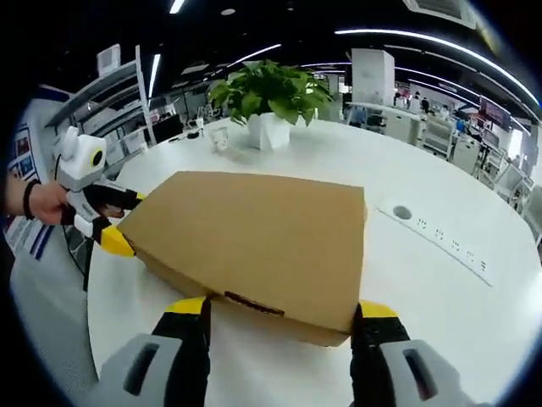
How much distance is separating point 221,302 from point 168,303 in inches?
5.55

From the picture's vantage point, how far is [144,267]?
227mm

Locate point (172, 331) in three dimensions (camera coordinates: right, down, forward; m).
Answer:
(-0.052, 0.055, 0.062)

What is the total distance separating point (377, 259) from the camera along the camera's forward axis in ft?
0.709

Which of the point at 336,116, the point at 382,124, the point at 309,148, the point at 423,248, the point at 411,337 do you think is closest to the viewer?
the point at 411,337

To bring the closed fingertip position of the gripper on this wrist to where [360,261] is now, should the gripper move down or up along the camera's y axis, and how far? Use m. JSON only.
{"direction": "up", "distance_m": 0.027}

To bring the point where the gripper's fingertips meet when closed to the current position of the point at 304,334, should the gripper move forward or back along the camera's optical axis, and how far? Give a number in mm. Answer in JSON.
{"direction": "back", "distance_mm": 31}

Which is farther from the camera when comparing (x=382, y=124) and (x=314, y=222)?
(x=382, y=124)

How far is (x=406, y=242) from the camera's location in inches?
9.06

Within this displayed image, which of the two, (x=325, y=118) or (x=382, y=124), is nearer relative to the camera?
(x=382, y=124)

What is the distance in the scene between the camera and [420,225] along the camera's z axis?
9.96 inches

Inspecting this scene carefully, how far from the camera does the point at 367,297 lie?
17.8 cm

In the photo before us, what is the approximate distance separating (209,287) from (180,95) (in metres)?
6.741

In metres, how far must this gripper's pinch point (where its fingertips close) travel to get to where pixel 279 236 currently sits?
0.044

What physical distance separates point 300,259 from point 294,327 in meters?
0.044

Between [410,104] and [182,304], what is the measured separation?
225.76 inches

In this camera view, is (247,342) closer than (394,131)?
Yes

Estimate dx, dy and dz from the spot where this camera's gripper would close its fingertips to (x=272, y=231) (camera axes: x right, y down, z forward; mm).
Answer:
(-17, -46, 6)

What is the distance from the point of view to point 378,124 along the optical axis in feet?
11.025

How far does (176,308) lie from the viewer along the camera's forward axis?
0.084 m

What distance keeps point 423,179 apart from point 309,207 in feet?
1.489

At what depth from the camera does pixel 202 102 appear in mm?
4671

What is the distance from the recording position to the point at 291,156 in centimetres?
50.0

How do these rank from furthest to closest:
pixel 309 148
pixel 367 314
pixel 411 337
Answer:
pixel 309 148 → pixel 411 337 → pixel 367 314

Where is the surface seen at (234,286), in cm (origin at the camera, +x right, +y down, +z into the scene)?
(-2.8, 4.1, 10.2)

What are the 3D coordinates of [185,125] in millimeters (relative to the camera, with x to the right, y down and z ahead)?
(-2713, -2667, 4103)

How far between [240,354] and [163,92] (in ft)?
22.638
